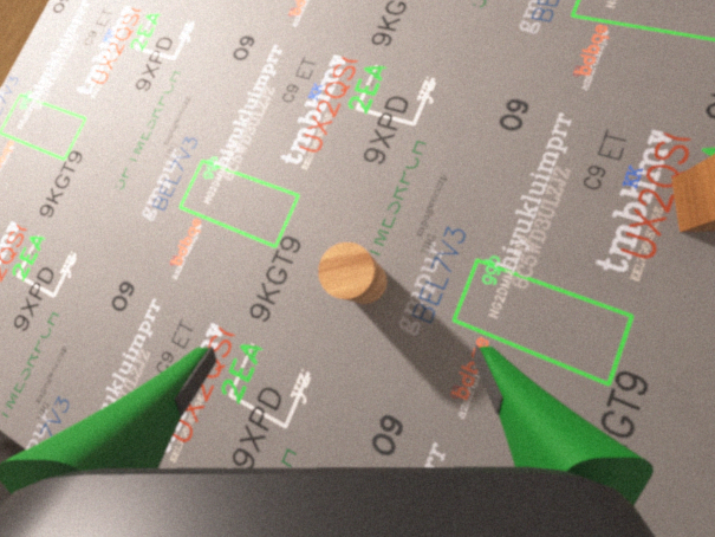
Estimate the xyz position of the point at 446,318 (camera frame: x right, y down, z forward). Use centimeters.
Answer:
(6.0, 3.3, 20.6)

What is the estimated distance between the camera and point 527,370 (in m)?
0.190

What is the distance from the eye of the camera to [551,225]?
200 millimetres

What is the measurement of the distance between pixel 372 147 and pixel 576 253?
0.517 feet

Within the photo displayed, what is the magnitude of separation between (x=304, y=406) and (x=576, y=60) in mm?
306

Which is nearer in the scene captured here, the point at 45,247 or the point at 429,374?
the point at 429,374

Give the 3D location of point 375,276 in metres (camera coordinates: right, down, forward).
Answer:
(0.011, 0.004, 0.172)

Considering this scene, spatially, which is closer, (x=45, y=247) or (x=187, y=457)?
(x=187, y=457)

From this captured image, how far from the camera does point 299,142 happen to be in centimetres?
25.2

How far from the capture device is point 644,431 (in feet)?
0.564

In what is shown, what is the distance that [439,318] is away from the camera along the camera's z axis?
20.7cm

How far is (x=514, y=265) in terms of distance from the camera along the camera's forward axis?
7.92 inches

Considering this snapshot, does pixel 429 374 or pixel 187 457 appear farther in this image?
pixel 187 457

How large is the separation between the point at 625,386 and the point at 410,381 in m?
0.125

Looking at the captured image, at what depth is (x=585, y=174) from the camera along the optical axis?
0.200 m

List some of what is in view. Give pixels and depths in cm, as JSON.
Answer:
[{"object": "cylinder", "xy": [351, 273], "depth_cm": 16.9}]

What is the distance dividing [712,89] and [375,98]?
220 mm

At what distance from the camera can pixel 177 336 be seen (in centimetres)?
24.9
